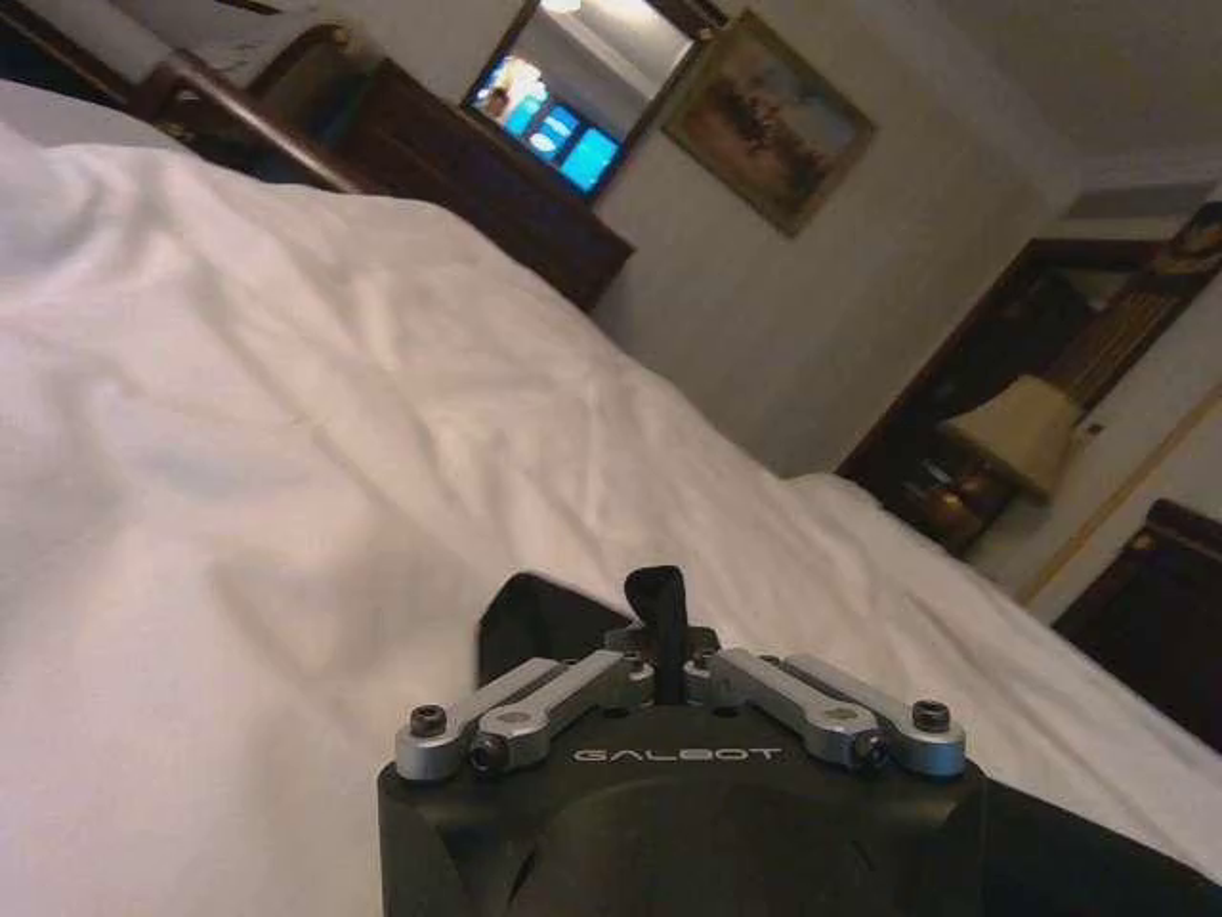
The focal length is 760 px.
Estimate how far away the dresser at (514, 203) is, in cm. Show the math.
Real size ≈ 115.1 cm
Endpoints: (353, 103), (619, 269)
Size in the image = √((619 − 353)² + (269 − 103)²) = 314 px
Distance from the camera = focal length × real size ÷ size in the image = 760 × 115.1 ÷ 314 = 278.6 cm
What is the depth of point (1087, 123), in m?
3.237
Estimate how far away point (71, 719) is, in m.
0.139
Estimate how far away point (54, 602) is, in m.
0.158
